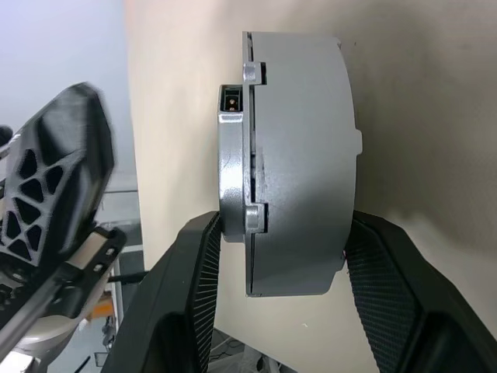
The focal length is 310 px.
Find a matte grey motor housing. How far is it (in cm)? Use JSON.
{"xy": [290, 141], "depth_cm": 7.9}
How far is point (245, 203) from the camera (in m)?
0.081
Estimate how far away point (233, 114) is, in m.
0.087
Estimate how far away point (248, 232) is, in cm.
8.2
